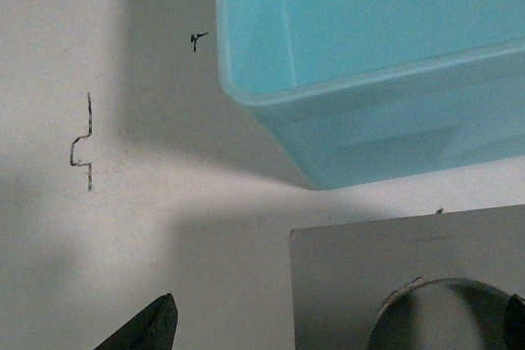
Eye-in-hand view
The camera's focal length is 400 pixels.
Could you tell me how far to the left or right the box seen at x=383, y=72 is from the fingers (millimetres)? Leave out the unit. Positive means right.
15

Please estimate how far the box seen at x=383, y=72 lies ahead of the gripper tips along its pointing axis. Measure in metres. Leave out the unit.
0.037

